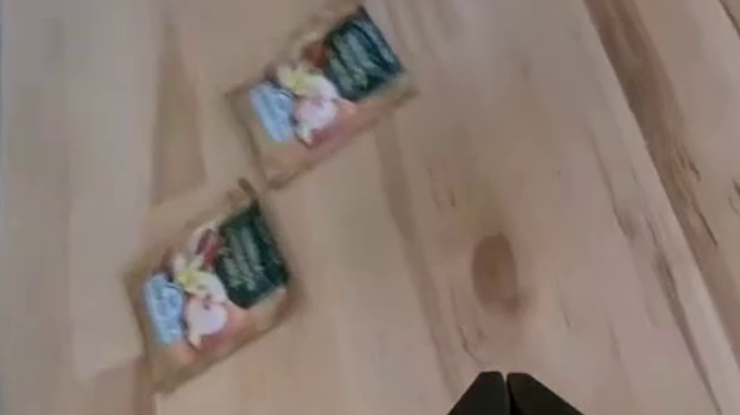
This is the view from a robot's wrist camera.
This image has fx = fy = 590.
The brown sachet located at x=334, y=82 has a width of 0.075m.
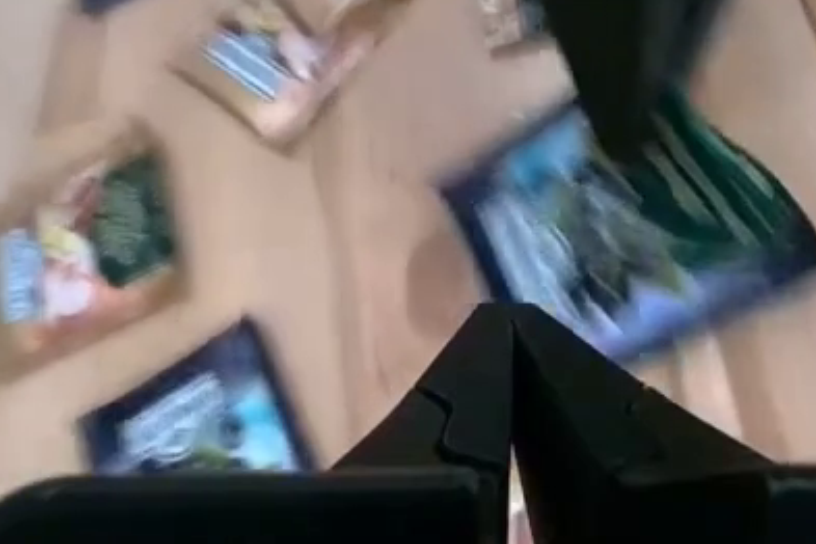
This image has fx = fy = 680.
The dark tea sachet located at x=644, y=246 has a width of 0.072m.
